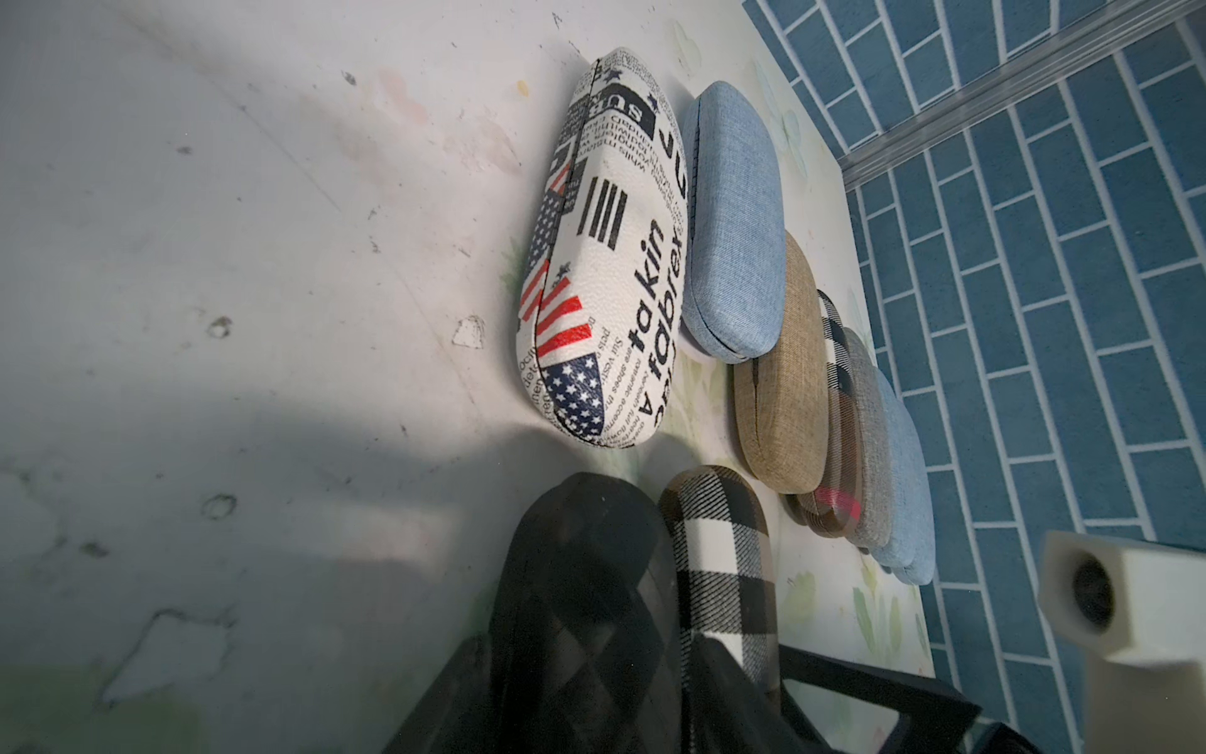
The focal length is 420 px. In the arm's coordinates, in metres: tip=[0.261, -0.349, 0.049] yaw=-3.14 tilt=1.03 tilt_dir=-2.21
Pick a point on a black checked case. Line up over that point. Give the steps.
Black checked case: at (587, 556)
Where the gripper would land: (589, 643)
Offset right in the image: about 0.001 m
Offset up in the image: about 0.017 m
Image right, in the arm's axes = (cos(yaw), sin(yaw)) = (cos(-3.14), sin(-3.14)) = (-1.000, -0.002)
Image up, in the arm's axes = (-sin(yaw), cos(yaw)) = (0.002, -1.000)
Move = offset right * image right + offset up * image up = 0.001 * (-1.000, -0.002) + 0.017 * (0.002, -1.000) = (-0.001, -0.017) m
Goal = tip + move = (0.261, -0.349) + (-0.001, -0.017) = (0.260, -0.366) m
Length of the move = sqrt((-0.001)^2 + (-0.017)^2) = 0.017 m
Lined up before the move (within 0.02 m)? 0.017 < 0.02, so yes
